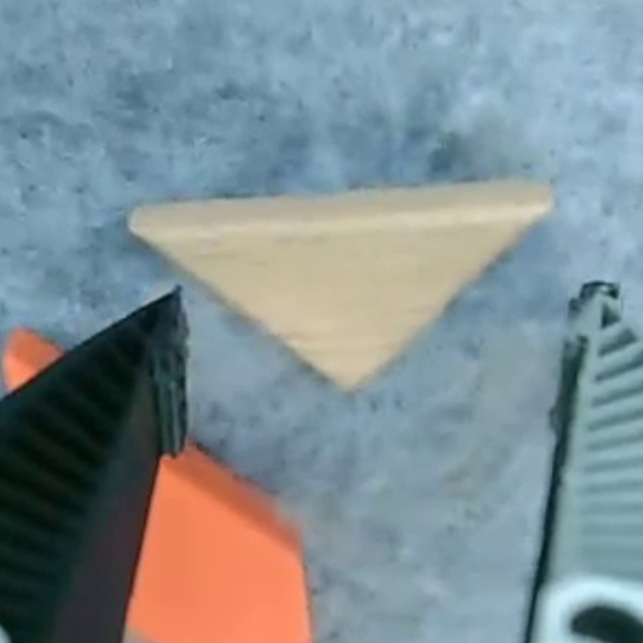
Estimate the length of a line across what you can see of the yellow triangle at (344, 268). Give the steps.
Physical span: about 2.3 cm
Edges: (340, 196), (352, 385)
Span in pixels = sqrt((352 - 340)^2 + (385 - 196)^2) = 189 px
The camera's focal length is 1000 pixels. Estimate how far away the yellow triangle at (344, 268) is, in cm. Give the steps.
Distance = focal length * physical span / span in pixels = 1000 * 2.3 / 189 = 12.2 cm
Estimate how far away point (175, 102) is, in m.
0.119
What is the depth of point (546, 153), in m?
0.118
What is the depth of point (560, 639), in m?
0.072
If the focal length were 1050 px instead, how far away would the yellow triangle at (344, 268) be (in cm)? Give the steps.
Distance = focal length * physical span / span in pixels = 1050 * 2.3 / 189 = 12.8 cm
